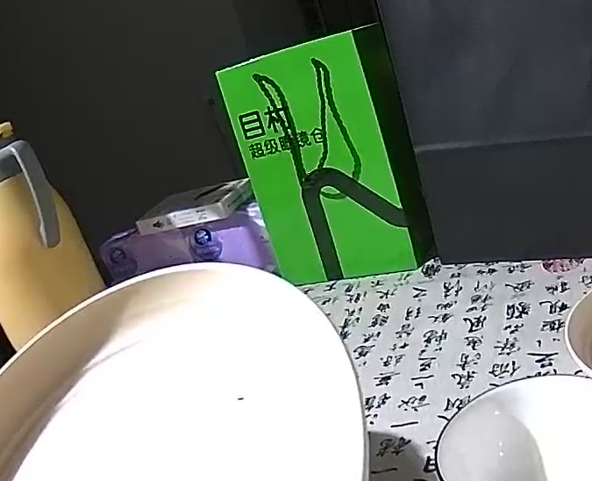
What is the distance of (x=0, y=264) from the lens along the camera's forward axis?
71.6cm

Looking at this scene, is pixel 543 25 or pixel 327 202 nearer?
pixel 543 25

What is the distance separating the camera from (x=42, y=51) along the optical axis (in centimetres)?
321.9

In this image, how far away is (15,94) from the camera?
11.000 ft

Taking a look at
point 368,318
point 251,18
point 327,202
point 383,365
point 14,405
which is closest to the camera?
point 14,405

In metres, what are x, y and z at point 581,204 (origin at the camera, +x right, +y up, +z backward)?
(0.283, 0.042, -0.609)

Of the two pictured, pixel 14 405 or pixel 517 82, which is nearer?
pixel 14 405

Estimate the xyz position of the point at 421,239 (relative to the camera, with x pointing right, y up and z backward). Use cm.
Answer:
(14.3, 0.3, -74.1)

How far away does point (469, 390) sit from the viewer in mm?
485

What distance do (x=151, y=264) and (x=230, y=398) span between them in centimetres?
71.1

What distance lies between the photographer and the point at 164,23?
9.888ft

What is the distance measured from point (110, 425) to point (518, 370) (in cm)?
36.3

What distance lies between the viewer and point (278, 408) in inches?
7.43

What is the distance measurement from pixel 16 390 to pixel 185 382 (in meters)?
0.077

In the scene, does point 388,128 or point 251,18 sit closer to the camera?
point 388,128

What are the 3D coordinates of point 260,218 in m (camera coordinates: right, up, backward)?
(-0.044, 0.028, -0.822)

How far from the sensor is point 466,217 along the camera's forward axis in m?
0.685

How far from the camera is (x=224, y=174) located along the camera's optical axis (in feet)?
10.562

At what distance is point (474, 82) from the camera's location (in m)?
0.625

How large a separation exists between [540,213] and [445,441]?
362mm

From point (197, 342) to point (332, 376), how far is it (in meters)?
0.066

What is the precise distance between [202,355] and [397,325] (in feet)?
1.404

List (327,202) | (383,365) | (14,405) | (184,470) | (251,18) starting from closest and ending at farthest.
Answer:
(184,470) < (14,405) < (383,365) < (327,202) < (251,18)
